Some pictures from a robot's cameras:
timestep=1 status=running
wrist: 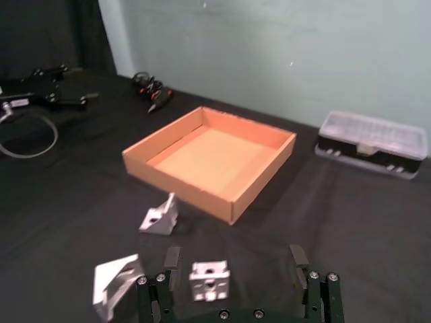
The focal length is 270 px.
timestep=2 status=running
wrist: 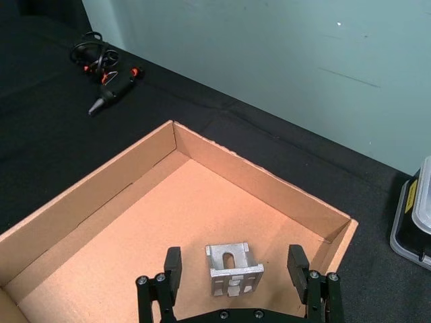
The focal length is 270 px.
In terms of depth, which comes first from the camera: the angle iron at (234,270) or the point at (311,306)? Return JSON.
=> {"estimate": "point at (311,306)"}
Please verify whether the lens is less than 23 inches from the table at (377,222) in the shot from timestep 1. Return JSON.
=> {"estimate": true}
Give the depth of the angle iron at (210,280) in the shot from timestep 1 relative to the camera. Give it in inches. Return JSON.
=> {"estimate_in": 9.3}
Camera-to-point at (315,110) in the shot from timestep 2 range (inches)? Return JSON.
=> {"estimate_in": 24.5}
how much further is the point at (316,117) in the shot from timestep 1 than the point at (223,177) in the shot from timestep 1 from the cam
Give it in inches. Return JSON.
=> {"estimate_in": 16.1}
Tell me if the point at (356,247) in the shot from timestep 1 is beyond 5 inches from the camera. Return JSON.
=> {"estimate": true}
